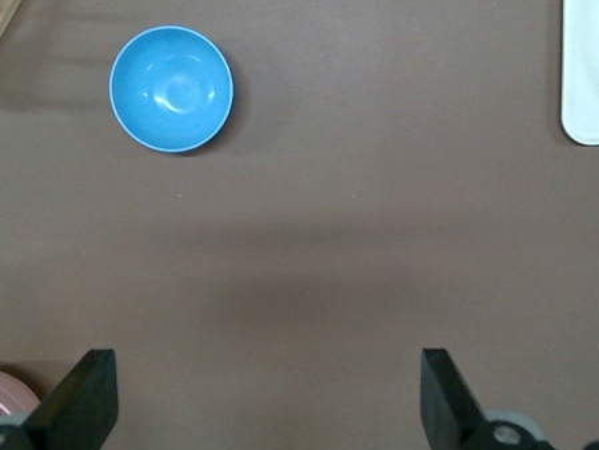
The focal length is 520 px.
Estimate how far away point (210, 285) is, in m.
0.631
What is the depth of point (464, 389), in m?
0.124
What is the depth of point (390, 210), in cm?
61.6
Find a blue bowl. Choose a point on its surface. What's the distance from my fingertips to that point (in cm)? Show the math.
Where the fingertips would meet: at (270, 360), depth ~ 16.4 cm
Blue bowl: at (170, 79), depth ~ 59.5 cm
Forward = object depth - fingertip depth = 59.5 - 16.4 = 43.1 cm
Right of the fingertips ~ -14.3 cm
Down from the fingertips ~ -16.1 cm
Total distance = sqrt(forward**2 + right**2 + down**2) = sqrt(43.1**2 + (-14.3)**2 + (-16.1)**2) = 48.2 cm
